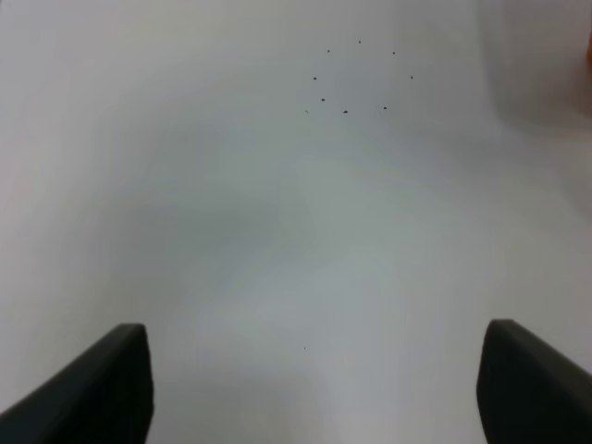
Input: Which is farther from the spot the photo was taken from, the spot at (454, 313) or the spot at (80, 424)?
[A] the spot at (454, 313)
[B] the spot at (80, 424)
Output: A
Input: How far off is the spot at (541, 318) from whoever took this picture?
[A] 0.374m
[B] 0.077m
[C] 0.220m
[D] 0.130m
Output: A
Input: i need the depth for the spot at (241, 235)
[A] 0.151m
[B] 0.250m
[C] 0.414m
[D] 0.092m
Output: C
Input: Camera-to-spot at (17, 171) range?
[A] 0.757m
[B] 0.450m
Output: B
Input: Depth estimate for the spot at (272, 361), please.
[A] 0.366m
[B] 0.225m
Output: A
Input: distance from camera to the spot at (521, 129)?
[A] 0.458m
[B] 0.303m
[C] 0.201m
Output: A
